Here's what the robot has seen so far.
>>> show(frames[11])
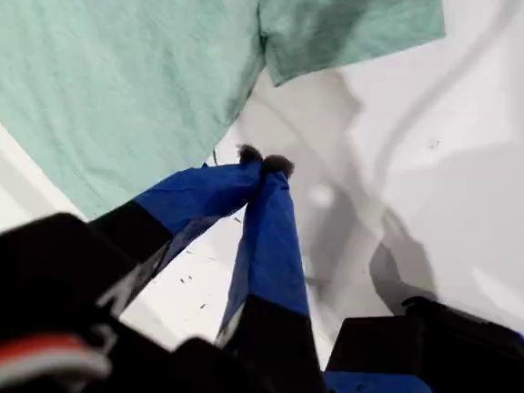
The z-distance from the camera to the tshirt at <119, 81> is 308 mm.
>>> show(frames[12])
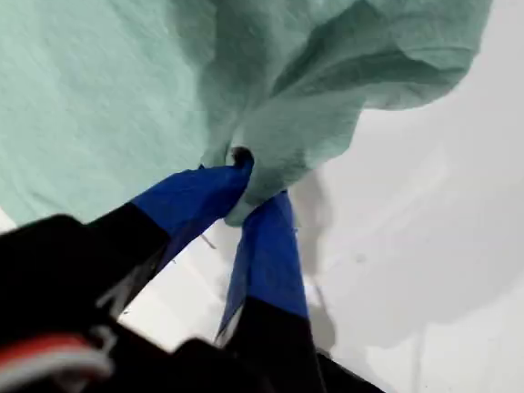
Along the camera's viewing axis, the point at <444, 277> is 276 mm out.
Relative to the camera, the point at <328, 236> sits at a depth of 282 mm.
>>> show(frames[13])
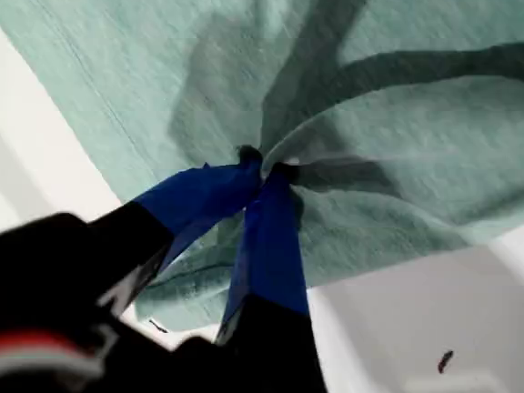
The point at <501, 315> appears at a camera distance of 143 mm.
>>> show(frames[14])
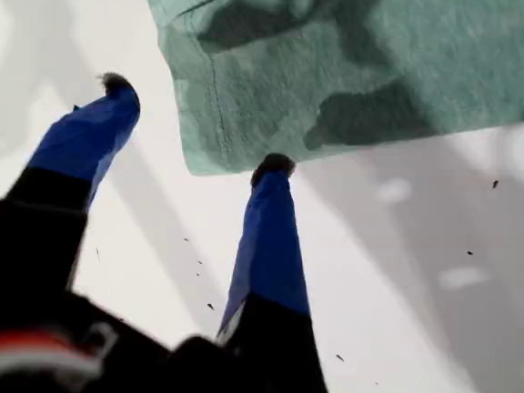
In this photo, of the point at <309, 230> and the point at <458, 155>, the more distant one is the point at <309, 230>.
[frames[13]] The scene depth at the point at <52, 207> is 227 mm.
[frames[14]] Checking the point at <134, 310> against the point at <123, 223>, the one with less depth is the point at <123, 223>.
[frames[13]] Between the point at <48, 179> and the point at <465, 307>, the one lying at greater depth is the point at <48, 179>.
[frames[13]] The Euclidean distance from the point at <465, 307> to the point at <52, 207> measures 193 mm.
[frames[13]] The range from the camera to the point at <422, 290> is 154 mm.
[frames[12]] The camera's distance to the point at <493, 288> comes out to 269 mm.
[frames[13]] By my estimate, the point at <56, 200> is 222 mm from the camera.
